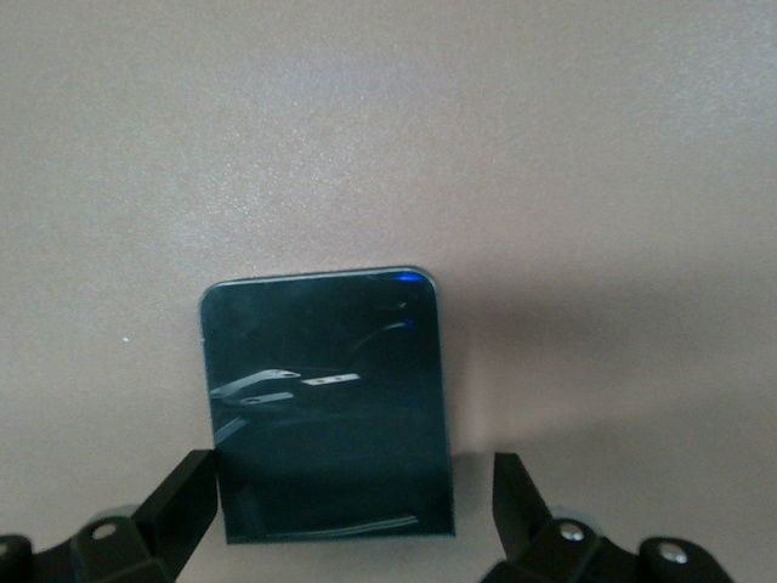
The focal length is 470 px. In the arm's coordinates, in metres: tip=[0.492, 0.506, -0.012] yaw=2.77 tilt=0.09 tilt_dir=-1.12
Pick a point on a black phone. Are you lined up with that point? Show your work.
Black phone: pixel (329, 401)
Where the gripper would land: (360, 464)
Gap right in the image ~ -0.006 m
Gap up in the image ~ 0.028 m
Image right, in the arm's axes = (cos(yaw), sin(yaw)) = (cos(2.77), sin(2.77)) = (-0.932, 0.363)
Image up, in the arm's axes = (-sin(yaw), cos(yaw)) = (-0.363, -0.932)
Move = gap right * image right + gap up * image up = -0.006 * (-0.932, 0.363) + 0.028 * (-0.363, -0.932) = (-0.005, -0.028) m
Goal = tip + move = (0.492, 0.506) + (-0.005, -0.028) = (0.487, 0.478) m
Length of the move = sqrt((-0.005)**2 + (-0.028)**2) = 0.028 m
Lined up (within 0.02 m)? 0.028 >= 0.02, so no
